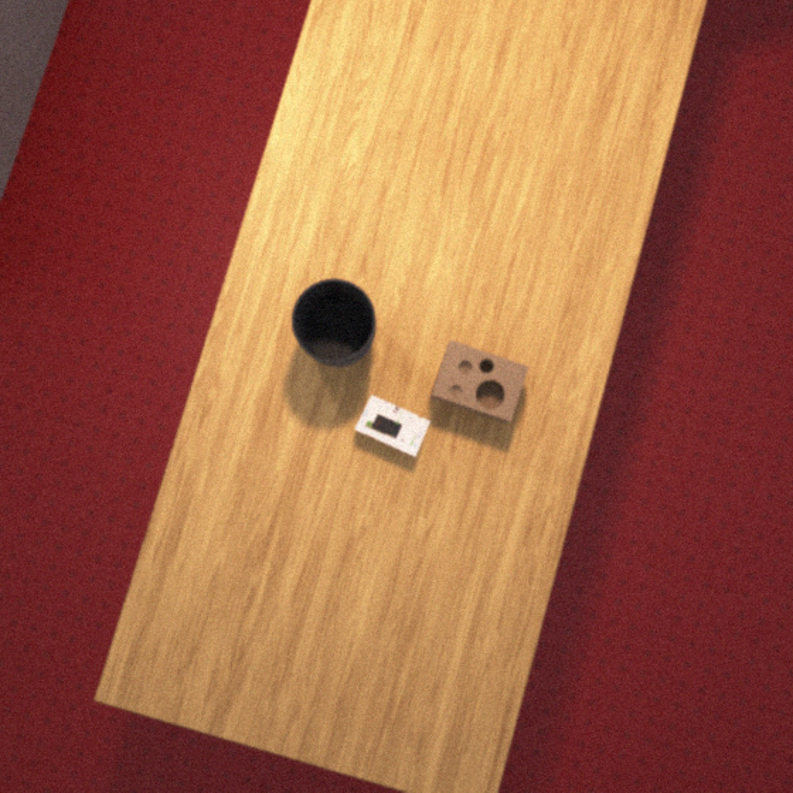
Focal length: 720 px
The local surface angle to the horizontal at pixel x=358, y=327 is 0°.
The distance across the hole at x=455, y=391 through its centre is 16 mm.
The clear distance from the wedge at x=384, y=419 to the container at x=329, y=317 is 48 mm.
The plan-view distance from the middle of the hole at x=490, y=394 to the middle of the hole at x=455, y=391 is 44 mm.
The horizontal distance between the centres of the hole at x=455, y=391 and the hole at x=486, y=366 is 51 mm.
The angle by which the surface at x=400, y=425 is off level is 29°.
